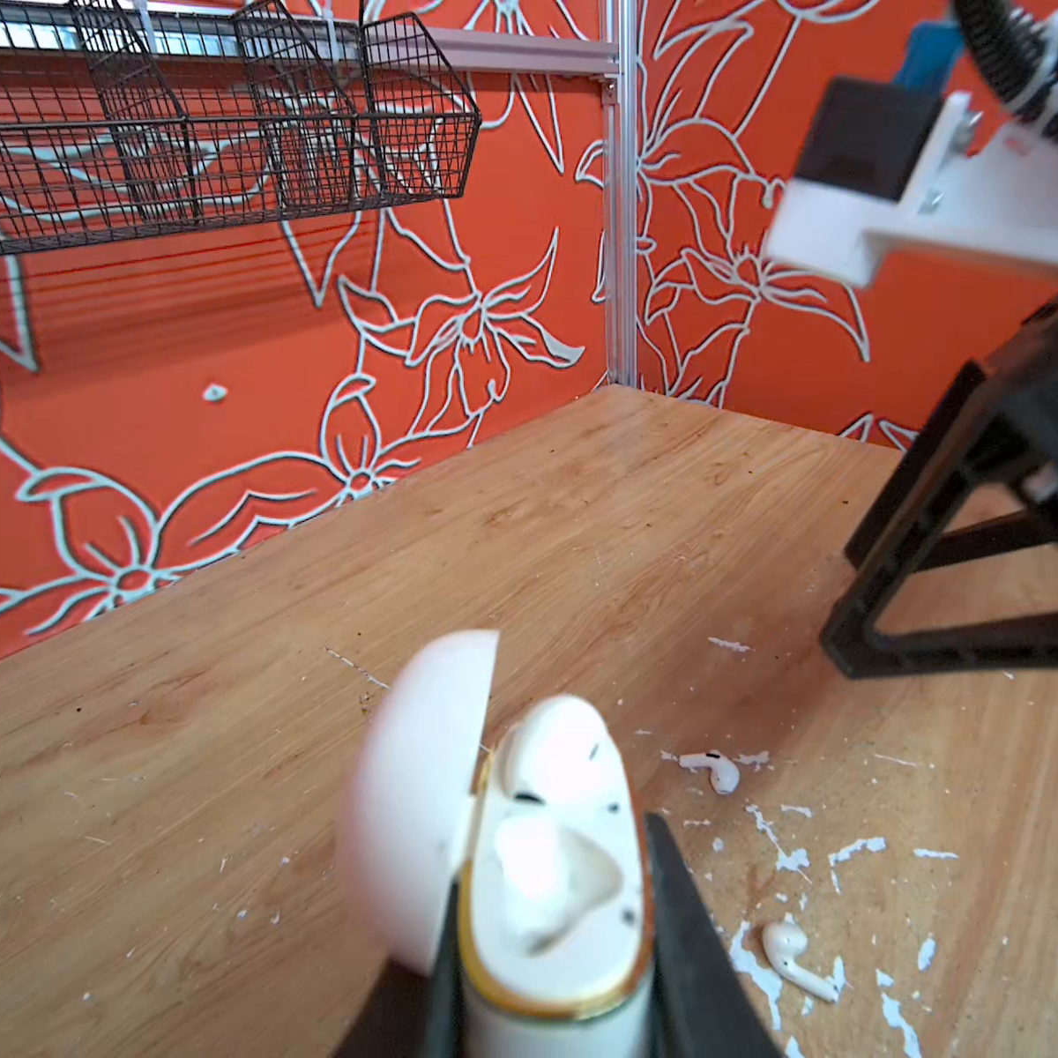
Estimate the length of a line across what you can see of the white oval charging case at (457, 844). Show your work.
Real size ≈ 3.7 cm
Opposite edges: (338, 844), (644, 844)
Size in pixels = 644 − 338 = 306 px
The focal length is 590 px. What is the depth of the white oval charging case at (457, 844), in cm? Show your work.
Depth = focal length × real size ÷ size in pixels = 590 × 3.7 ÷ 306 = 7.1 cm
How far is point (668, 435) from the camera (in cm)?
72.8
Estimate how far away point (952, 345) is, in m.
0.65
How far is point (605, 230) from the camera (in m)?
0.86
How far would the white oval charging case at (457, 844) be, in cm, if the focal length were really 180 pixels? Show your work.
Depth = focal length × real size ÷ size in pixels = 180 × 3.7 ÷ 306 = 2.2 cm
